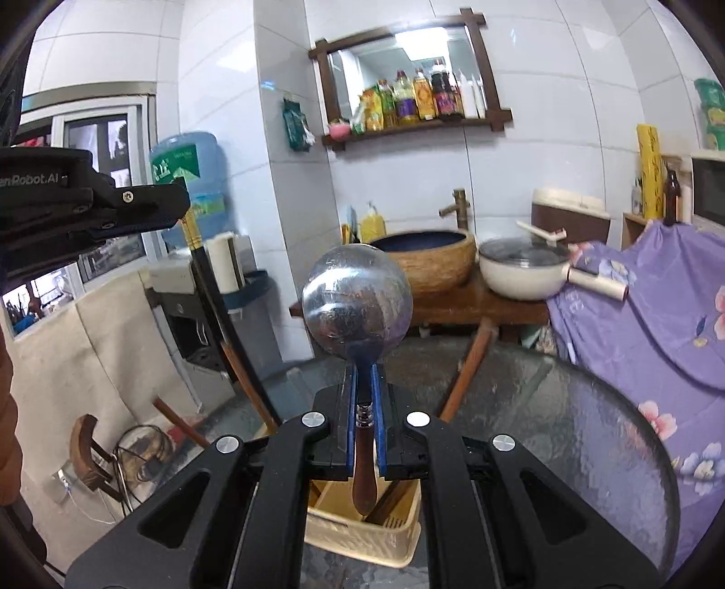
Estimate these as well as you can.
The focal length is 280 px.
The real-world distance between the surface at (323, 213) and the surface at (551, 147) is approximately 0.976 meters.
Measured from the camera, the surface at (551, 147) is 0.782 meters away.
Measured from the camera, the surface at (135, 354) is 0.772 meters away.
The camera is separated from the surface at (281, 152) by 0.848 meters.
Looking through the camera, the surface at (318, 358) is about 0.599 meters away.
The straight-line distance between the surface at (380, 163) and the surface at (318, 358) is 0.844 meters.
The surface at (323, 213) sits 1.112 meters from the camera.
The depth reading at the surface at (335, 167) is 1.143 meters.
